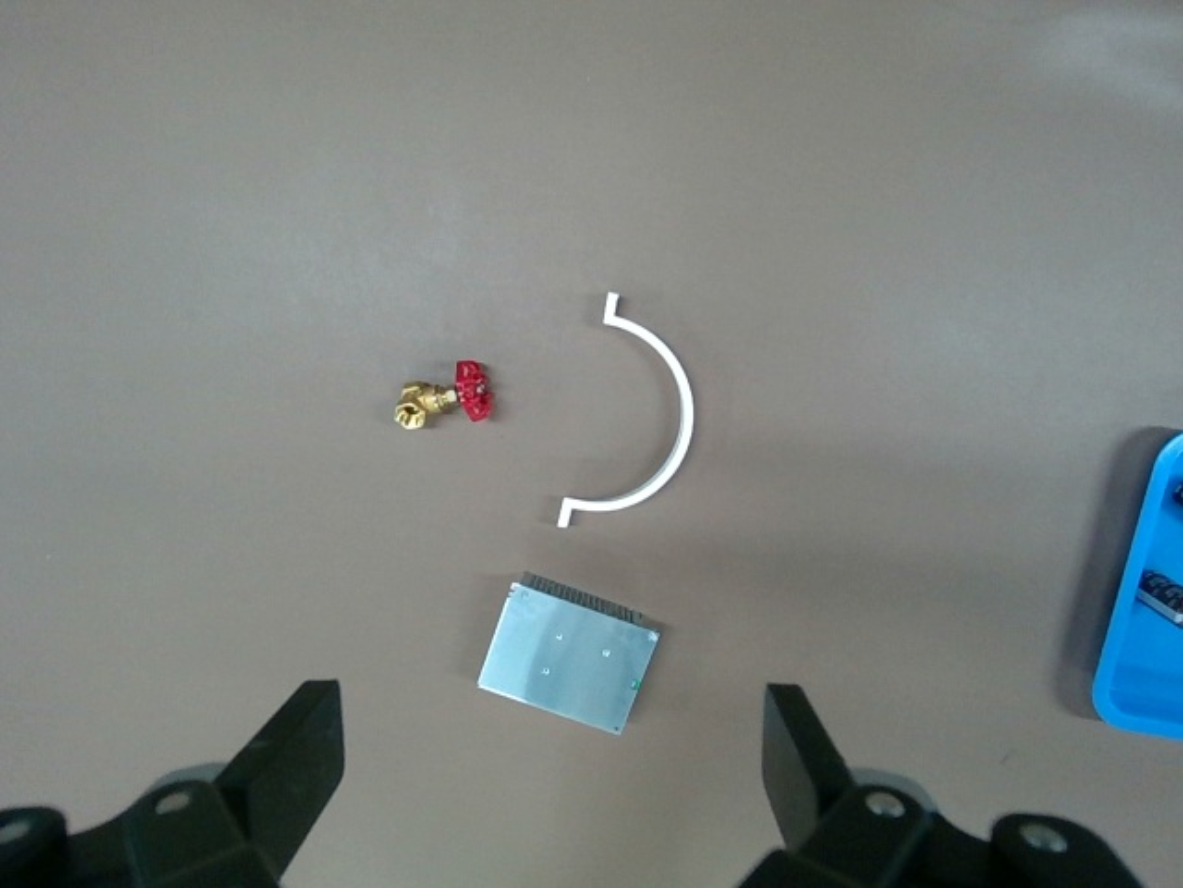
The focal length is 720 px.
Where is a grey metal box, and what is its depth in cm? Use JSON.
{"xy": [568, 652], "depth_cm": 60.2}
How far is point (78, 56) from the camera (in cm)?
58.0
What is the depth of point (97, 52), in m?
0.58
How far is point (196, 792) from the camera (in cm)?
10.7
